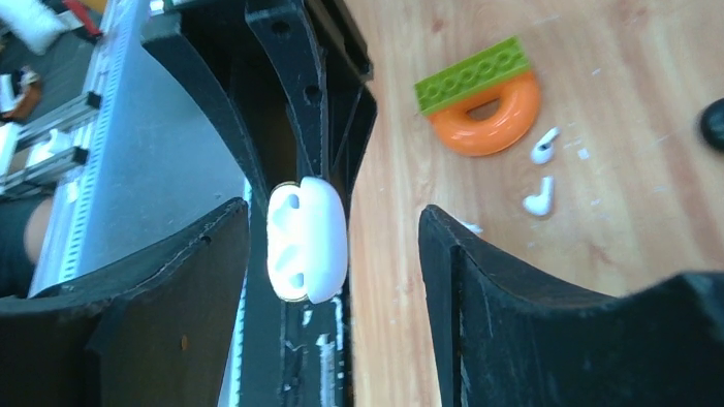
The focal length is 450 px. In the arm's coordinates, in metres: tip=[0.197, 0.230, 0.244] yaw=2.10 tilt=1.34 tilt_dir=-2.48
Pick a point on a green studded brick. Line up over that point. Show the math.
Green studded brick: at (499, 63)
Where the gripper would land: (497, 293)
Error right in the picture ≈ 0.033 m
Error up in the picture ≈ 0.180 m
Picture right, in the arm's axes = (cos(yaw), sin(yaw)) = (cos(2.10), sin(2.10)) = (-0.505, 0.863)
Picture up, in the arm's axes = (-sin(yaw), cos(yaw)) = (-0.863, -0.505)
Move = error right × picture right + error up × picture up = 0.033 × (-0.505, 0.863) + 0.180 × (-0.863, -0.505) = (-0.172, -0.062) m
Goal = tip + move = (0.197, 0.230) + (-0.172, -0.062) = (0.025, 0.168) m
Length of the move = √((-0.172)² + (-0.062)²) = 0.183 m
Lined up already (within 0.02 m)? 0.183 ≥ 0.02, so no
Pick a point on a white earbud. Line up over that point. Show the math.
White earbud: at (536, 202)
Where the gripper would land: (497, 293)
Error right in the picture ≈ 0.041 m
Error up in the picture ≈ 0.062 m
Picture right, in the arm's axes = (cos(yaw), sin(yaw)) = (cos(2.10), sin(2.10)) = (-0.505, 0.863)
Picture up, in the arm's axes = (-sin(yaw), cos(yaw)) = (-0.863, -0.505)
Move = error right × picture right + error up × picture up = 0.041 × (-0.505, 0.863) + 0.062 × (-0.863, -0.505) = (-0.074, 0.004) m
Goal = tip + move = (0.197, 0.230) + (-0.074, 0.004) = (0.123, 0.234) m
Length of the move = √((-0.074)² + 0.004²) = 0.074 m
Lined up already (within 0.02 m)? 0.074 ≥ 0.02, so no
